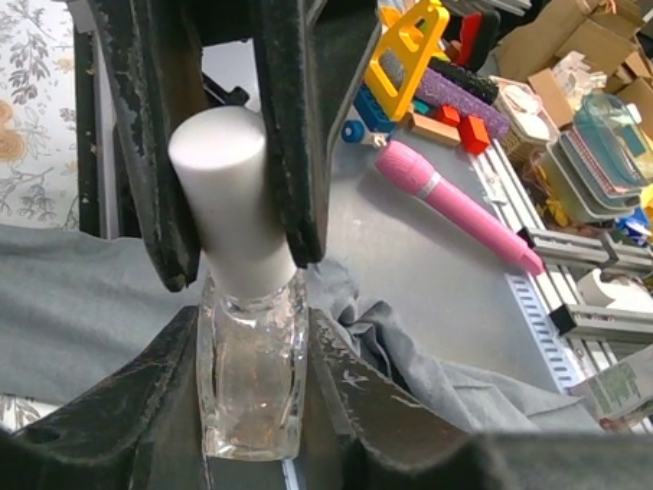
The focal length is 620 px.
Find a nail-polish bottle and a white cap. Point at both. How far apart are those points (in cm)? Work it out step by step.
Nail-polish bottle: at (252, 373), depth ≈ 11.6 cm
White cap: at (228, 195), depth ≈ 9.4 cm
Offset in the image plane ≈ 3.2 cm
Depth offset = 11.6 - 9.4 = 2.2 cm
Total distance = √(offset in the image plane² + depth offset²) = √(3.2² + 2.2²) = 3.9 cm
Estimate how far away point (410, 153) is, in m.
0.704
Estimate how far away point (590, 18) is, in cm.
279.8
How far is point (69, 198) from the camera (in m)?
0.521
